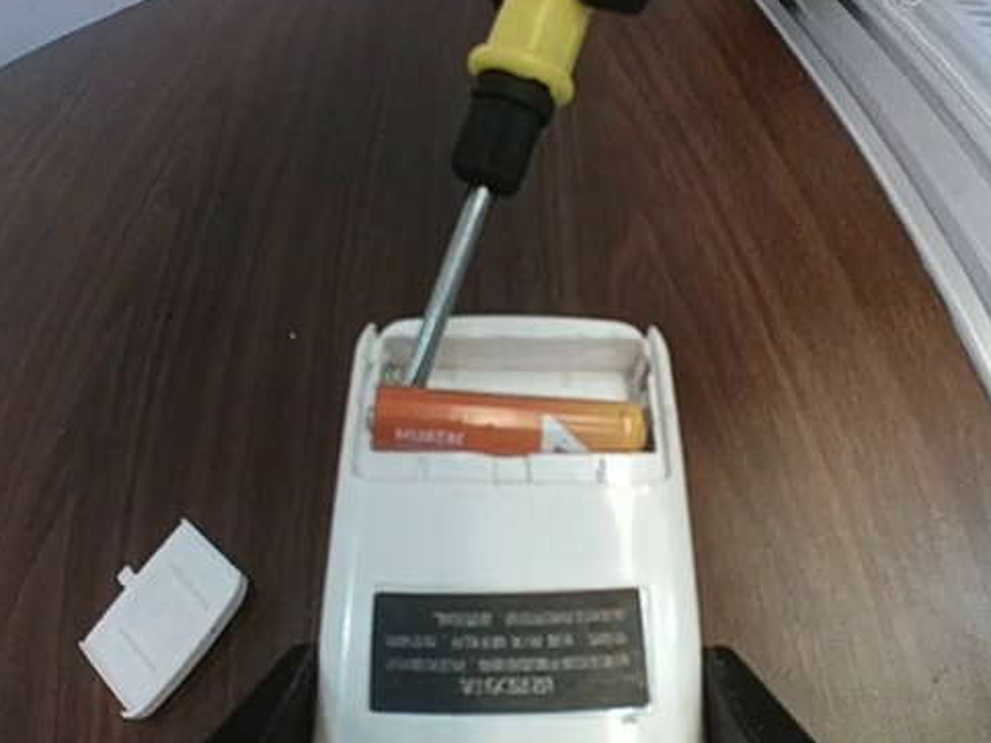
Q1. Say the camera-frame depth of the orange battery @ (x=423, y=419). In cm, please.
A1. The depth is 11 cm.

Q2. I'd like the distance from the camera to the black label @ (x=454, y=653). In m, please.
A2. Its depth is about 0.08 m.

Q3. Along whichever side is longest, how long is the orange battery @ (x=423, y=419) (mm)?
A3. Looks like 43 mm.

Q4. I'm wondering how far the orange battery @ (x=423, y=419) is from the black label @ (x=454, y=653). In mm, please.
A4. Straight line: 36 mm.

